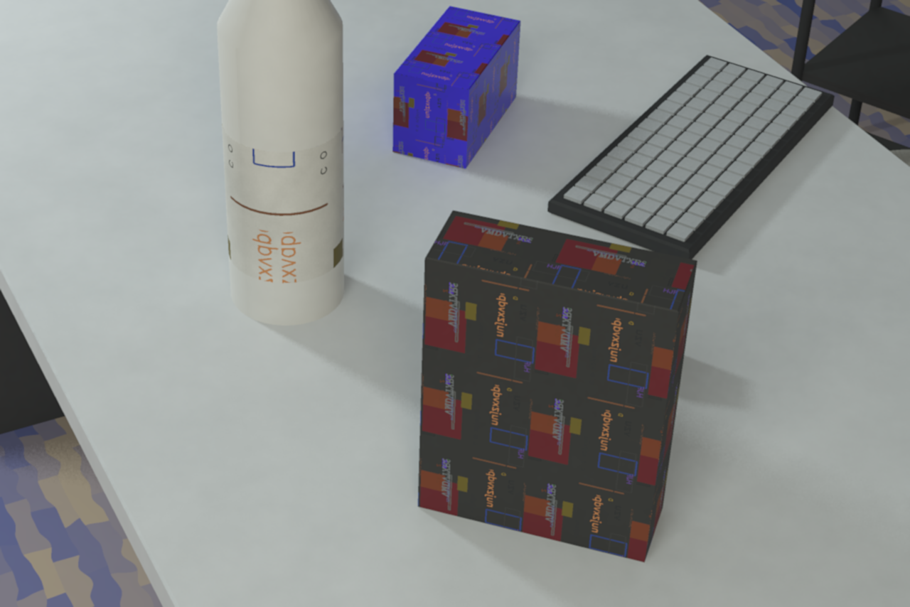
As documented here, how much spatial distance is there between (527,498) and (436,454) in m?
0.066

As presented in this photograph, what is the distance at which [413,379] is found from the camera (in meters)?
1.325

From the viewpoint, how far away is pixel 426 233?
147.5 cm

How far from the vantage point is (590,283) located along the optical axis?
1.077 meters

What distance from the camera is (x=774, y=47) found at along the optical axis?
10.747 ft

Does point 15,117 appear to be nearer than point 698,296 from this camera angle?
No

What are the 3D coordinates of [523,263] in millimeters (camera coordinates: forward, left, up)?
(1091, -41, 24)

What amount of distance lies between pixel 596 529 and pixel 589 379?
0.404 feet

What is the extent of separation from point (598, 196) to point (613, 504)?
400mm

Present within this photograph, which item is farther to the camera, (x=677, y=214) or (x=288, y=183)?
(x=677, y=214)

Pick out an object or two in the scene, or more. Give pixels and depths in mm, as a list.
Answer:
- keyboard (692, 158): 1550 mm

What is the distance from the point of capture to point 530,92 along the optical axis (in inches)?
65.44

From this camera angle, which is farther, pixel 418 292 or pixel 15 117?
pixel 15 117

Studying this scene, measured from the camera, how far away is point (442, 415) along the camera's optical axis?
116.2cm

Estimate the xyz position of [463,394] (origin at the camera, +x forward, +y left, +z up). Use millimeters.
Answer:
(1146, -5, -57)

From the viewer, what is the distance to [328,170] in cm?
130.8

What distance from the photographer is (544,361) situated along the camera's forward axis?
1111mm

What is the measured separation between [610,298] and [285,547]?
0.285m
